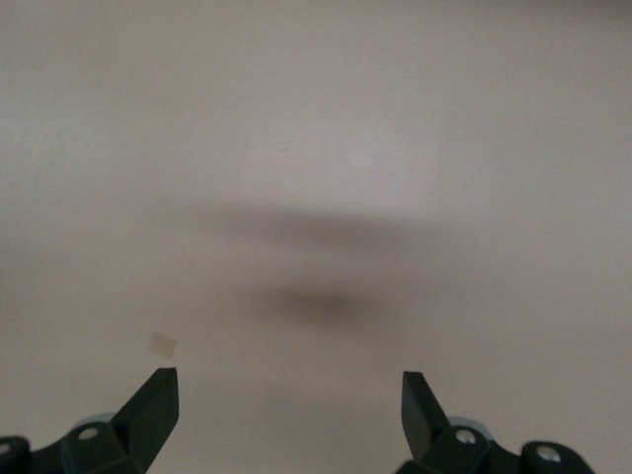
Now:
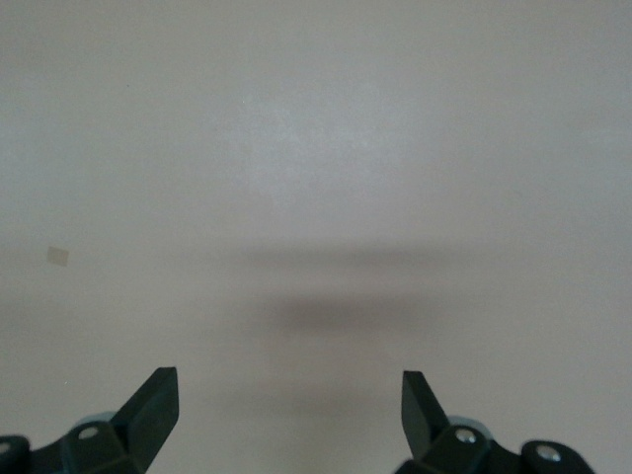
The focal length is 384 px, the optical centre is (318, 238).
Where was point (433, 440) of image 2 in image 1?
on the gripper
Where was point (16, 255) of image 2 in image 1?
[113, 336]
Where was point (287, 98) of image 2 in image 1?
[491, 189]
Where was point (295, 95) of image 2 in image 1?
[502, 187]
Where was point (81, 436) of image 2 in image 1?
on the gripper
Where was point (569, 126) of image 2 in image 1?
out of view
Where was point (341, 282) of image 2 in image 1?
[517, 424]
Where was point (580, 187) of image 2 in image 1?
out of view
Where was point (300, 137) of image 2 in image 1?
[499, 241]
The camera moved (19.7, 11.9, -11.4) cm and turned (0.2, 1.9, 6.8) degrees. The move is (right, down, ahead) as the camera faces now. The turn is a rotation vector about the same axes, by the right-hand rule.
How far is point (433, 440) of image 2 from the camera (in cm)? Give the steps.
Match in image 1: it moves with the camera, so can't triangulate
Depth: about 11.1 cm
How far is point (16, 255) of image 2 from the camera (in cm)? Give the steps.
Match in image 1: (113, 336)
Lens distortion: small
Without the rotation = (113, 336) rotated by (-0.2, -1.9, -6.8) degrees = (110, 364)
Disparity in y = 364 - 255 = 109 px
Pixels from centre = 364 - 238 = 126 px
Depth = (focal length * move down - pixels from centre * move ahead) / disparity = (384 * 11.9 - 126 * (-11.4)) / 109 = (4569.6 - (-1436.4)) / 109 = 6006 / 109 = 55.1 cm
